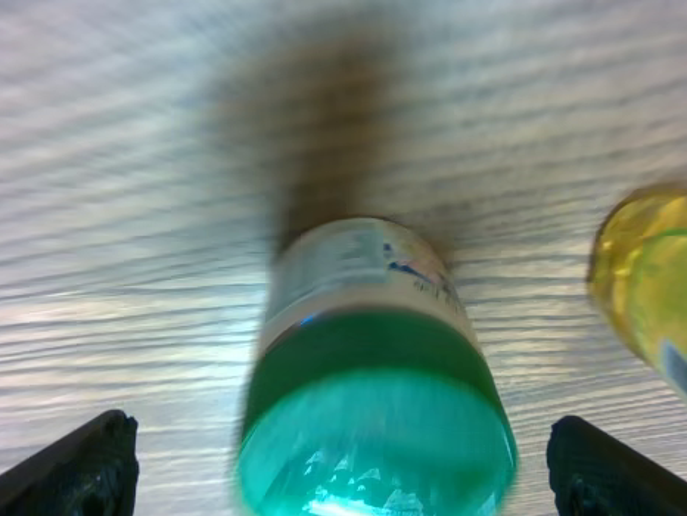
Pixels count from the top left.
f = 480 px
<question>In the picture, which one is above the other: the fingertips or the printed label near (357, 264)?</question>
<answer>the printed label near (357, 264)</answer>
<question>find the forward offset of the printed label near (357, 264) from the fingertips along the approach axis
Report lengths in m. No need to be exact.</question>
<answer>0.05 m</answer>
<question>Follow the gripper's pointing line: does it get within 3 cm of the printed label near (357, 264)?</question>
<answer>yes</answer>
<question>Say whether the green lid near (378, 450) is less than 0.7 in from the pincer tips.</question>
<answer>yes</answer>
